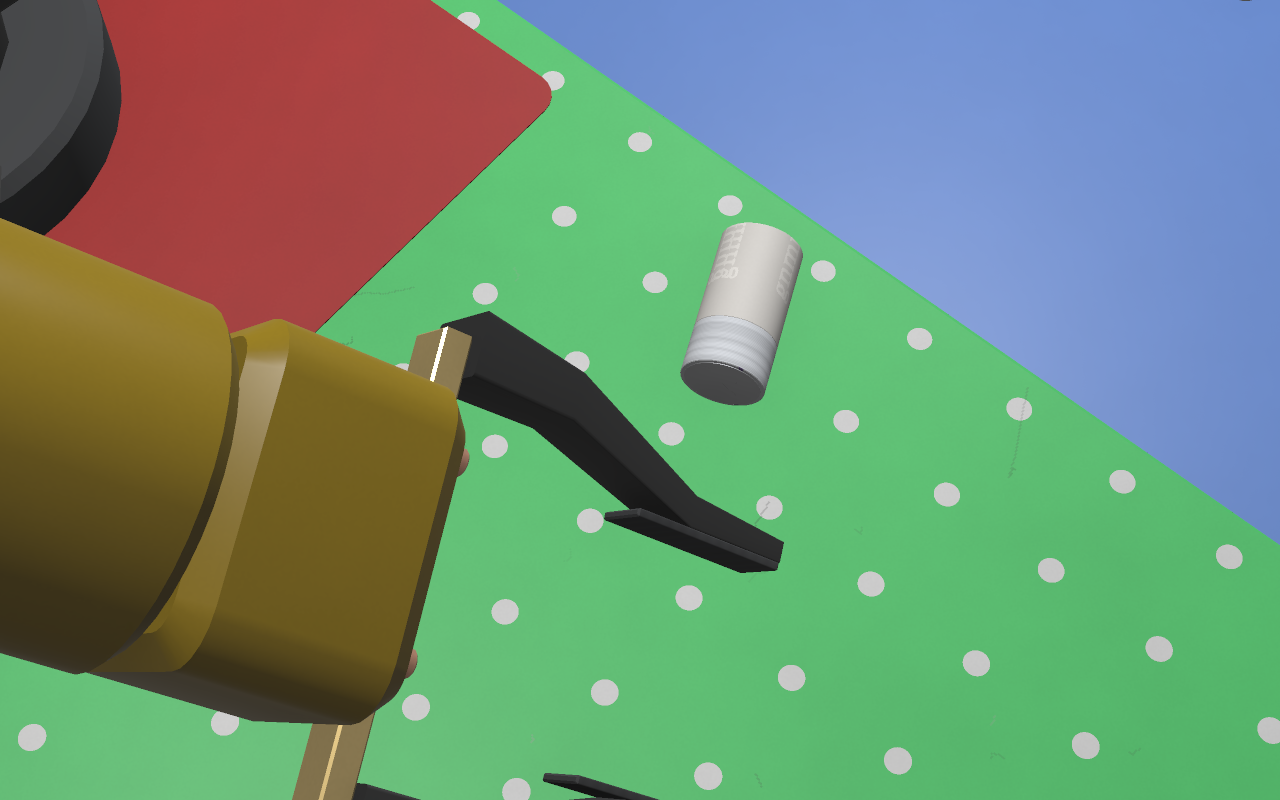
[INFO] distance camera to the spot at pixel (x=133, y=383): 29.2 cm
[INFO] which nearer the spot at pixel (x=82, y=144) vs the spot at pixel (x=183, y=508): the spot at pixel (x=183, y=508)
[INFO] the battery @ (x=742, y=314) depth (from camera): 59.9 cm
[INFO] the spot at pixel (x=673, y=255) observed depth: 63.8 cm
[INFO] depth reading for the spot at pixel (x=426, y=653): 57.5 cm
